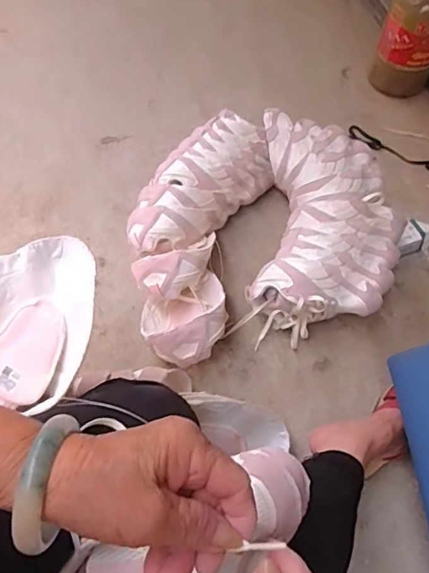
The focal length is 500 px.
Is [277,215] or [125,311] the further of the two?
[277,215]

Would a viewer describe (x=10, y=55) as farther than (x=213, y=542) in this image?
Yes

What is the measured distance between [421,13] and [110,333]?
98.6cm

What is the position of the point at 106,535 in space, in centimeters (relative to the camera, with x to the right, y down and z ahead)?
(-5.0, 11.6, 23.7)

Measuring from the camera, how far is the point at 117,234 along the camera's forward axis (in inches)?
40.55

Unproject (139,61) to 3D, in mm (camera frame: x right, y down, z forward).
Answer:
(-192, -576, 1294)

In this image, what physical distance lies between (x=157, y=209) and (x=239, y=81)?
1.792 ft

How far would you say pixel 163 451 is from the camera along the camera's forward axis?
0.252m

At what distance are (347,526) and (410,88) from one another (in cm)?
111.2

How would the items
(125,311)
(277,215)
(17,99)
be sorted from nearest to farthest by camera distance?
1. (125,311)
2. (277,215)
3. (17,99)

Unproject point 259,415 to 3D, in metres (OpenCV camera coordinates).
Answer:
(0.070, 0.197, 0.772)

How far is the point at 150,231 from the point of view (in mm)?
873

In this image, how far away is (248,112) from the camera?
3.995 ft

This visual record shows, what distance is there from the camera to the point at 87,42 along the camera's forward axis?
135.0 cm

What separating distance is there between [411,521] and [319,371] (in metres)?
0.275

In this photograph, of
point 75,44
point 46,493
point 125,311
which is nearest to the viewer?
point 46,493

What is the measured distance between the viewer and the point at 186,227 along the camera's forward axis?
0.901 m

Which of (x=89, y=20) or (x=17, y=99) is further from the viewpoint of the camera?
(x=89, y=20)

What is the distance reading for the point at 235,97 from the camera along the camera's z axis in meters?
1.234

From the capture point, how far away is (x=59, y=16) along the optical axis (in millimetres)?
1386

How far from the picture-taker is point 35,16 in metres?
1.374

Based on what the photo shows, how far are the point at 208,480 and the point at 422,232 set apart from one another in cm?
86.2

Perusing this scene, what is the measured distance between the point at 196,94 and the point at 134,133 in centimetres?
18.4
